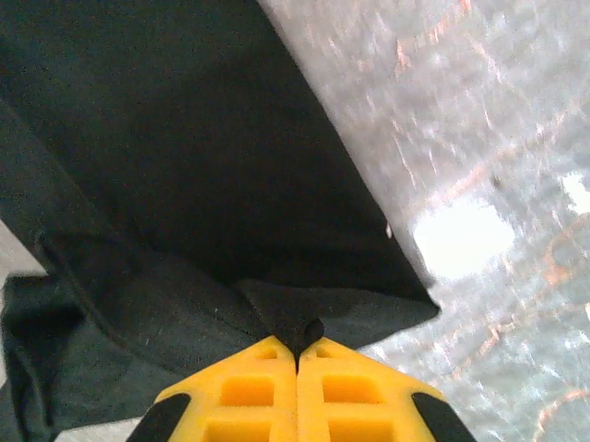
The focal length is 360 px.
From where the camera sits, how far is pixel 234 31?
0.548 ft

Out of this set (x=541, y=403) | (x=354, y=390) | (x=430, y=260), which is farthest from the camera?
(x=541, y=403)

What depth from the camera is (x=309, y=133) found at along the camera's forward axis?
180 millimetres

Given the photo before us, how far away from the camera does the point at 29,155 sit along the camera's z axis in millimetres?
221

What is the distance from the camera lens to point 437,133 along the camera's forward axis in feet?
0.551

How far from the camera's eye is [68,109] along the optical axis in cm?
20.3

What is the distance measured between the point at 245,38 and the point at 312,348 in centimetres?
14.5

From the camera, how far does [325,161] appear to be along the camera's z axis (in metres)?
0.184

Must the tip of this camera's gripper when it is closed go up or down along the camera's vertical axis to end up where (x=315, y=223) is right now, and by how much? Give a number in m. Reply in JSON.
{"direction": "up", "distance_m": 0.032}

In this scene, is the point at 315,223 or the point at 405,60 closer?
the point at 405,60

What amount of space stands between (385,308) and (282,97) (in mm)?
121

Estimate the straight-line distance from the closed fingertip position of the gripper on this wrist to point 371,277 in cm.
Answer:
11.6

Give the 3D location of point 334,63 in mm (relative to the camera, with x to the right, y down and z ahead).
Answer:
(16, -71, 165)

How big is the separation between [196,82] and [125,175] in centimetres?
7.4

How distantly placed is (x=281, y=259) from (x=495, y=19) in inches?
6.03

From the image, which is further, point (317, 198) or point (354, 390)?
point (317, 198)

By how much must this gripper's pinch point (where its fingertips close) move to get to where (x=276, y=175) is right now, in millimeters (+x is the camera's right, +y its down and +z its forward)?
(-12, -58, 99)

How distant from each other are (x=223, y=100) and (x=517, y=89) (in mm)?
135

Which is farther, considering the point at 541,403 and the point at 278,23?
the point at 541,403

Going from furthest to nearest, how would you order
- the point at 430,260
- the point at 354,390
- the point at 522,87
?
the point at 430,260
the point at 522,87
the point at 354,390

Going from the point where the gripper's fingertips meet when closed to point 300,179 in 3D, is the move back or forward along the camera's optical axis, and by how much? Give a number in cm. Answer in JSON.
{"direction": "forward", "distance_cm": 9.7}

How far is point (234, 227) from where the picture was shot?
21.0 centimetres

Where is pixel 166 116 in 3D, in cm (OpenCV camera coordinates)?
(-7.1, -5.4, 19.1)

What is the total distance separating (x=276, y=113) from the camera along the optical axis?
0.587 feet

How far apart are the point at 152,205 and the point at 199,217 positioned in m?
0.030

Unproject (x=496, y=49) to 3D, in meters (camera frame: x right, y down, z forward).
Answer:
(0.083, -0.071, 0.149)

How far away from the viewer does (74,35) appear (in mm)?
183
